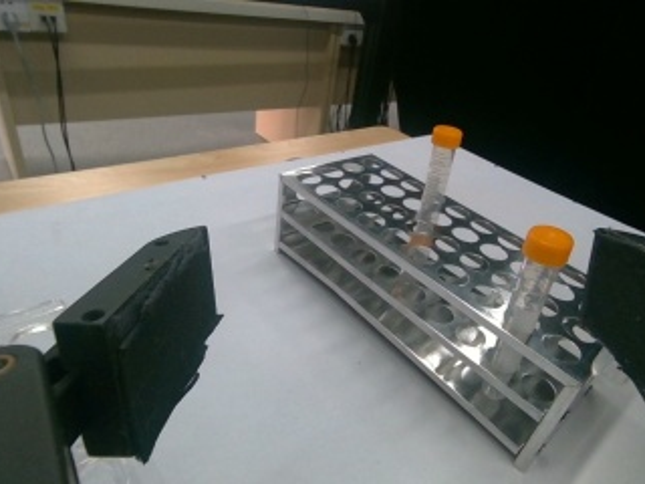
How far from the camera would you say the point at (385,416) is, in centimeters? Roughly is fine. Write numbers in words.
Twenty-five centimetres
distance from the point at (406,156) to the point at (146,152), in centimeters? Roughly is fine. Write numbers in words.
One hundred sixty-nine centimetres
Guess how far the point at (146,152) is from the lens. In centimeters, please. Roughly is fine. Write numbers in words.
Two hundred one centimetres
